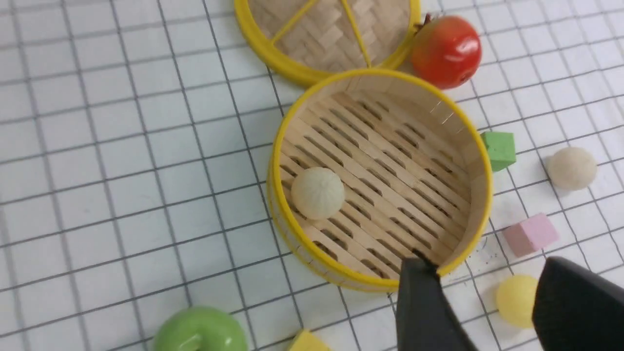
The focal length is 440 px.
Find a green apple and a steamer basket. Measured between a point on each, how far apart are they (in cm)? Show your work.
Green apple: pixel (200, 329), depth ≈ 34.6 cm
Steamer basket: pixel (373, 126), depth ≈ 45.2 cm
Difference in the image plane ≈ 22.9 cm
Depth difference = 45.2 - 34.6 = 10.6 cm
Straight-line distance = sqrt(difference in the image plane^2 + depth difference^2) = sqrt(22.9^2 + 10.6^2) = 25.2 cm
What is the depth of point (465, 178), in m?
0.450
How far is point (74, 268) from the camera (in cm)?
40.3
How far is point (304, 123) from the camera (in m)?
0.434
